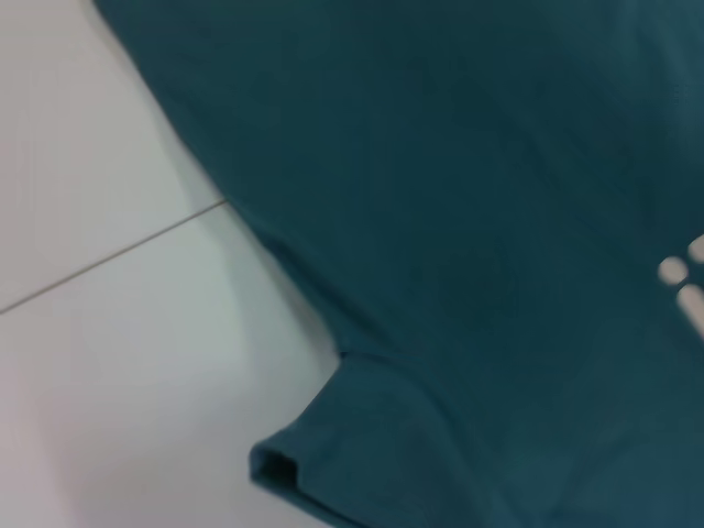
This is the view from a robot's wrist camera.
**From the camera, how far is the shirt near (380, 275), in millimeters? Roughly is fine.**
342 millimeters

**From the camera, how far is the point at (485, 307), in millimeters? Roughly is fine.**
336 millimeters

**From the camera, how far is the point at (424, 242), in millimeters? Roughly is fine.**
351 millimeters

